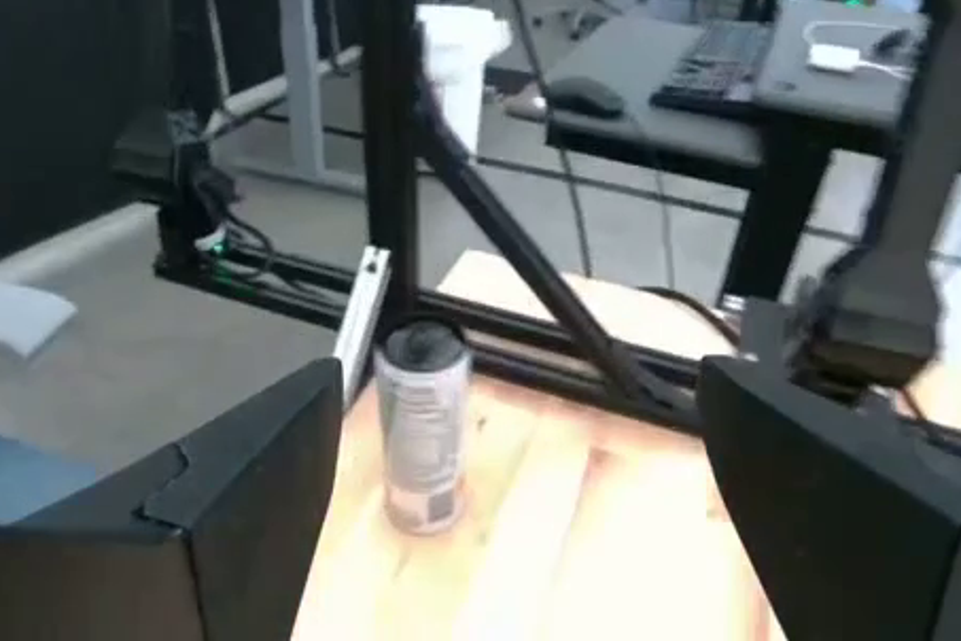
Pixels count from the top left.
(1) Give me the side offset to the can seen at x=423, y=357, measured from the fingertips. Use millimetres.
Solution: Left: 34 millimetres
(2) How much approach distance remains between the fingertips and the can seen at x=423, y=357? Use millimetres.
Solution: 266 millimetres
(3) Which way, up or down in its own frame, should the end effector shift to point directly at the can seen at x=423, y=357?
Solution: Down
